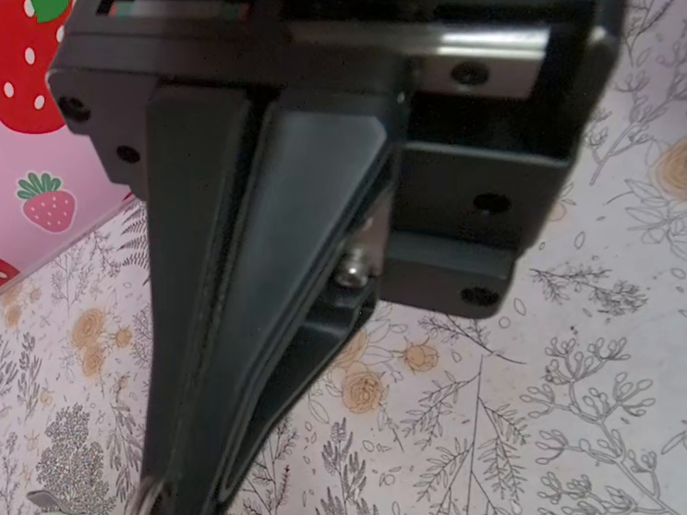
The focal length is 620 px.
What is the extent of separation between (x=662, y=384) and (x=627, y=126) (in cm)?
14.9

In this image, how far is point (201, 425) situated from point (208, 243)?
30 mm

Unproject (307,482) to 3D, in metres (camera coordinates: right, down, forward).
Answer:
(-0.023, 0.136, 0.407)

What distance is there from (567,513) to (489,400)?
6.6 centimetres

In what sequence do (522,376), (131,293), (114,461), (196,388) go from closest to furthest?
(196,388), (522,376), (114,461), (131,293)

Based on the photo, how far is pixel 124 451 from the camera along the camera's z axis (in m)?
0.478

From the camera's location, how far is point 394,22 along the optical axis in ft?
0.422

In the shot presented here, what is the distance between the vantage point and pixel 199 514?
0.104 metres

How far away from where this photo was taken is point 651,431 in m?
0.361

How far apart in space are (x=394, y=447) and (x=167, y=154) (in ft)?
1.040

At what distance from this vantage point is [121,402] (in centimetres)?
50.6

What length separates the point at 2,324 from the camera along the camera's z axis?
0.642m

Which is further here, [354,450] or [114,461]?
[114,461]

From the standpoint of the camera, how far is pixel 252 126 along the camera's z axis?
0.119m

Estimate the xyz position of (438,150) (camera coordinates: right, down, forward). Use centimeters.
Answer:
(1.5, -1.8, 13.4)

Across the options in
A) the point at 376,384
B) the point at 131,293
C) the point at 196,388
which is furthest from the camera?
the point at 131,293

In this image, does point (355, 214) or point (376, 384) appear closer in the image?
point (355, 214)

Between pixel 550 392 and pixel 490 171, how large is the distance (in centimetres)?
27.4

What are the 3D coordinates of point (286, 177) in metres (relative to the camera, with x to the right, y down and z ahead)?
(-0.010, -0.013, 0.112)

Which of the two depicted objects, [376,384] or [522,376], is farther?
[376,384]

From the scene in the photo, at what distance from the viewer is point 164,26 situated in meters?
0.125

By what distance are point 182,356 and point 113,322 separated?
490 millimetres

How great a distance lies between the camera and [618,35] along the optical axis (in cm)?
12.1
